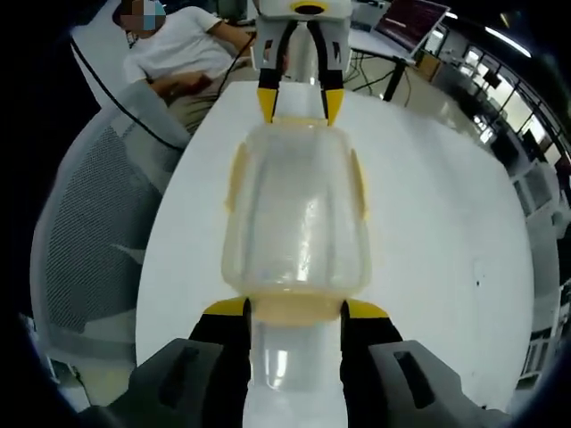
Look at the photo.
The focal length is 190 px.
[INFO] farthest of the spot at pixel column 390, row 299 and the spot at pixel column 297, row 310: spot at pixel column 390, row 299
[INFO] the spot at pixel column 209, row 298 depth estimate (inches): 7.9
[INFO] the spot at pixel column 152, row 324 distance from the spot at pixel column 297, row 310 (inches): 8.7
